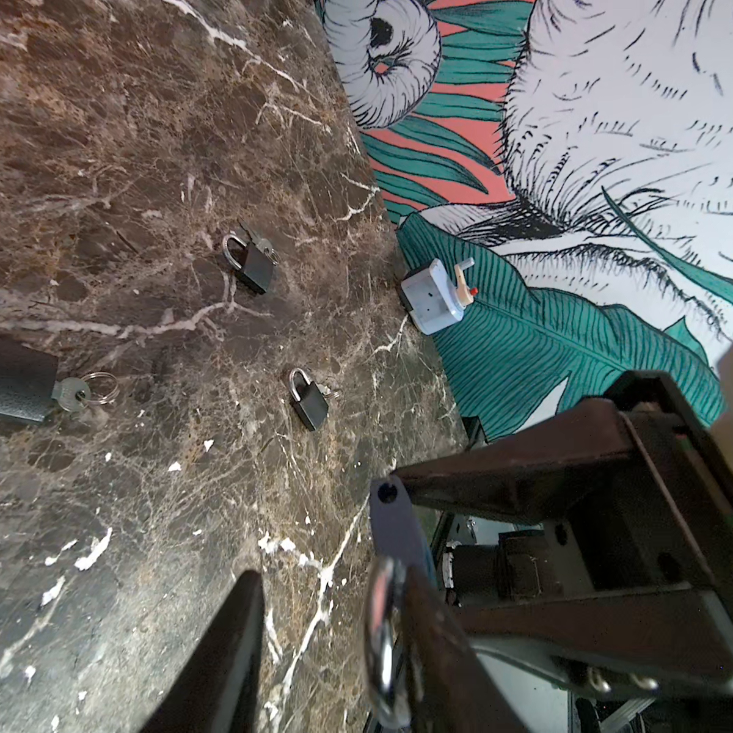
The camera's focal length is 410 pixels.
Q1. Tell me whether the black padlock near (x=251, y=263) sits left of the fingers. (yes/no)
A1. Yes

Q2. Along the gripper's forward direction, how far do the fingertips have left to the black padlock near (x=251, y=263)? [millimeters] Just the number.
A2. 269

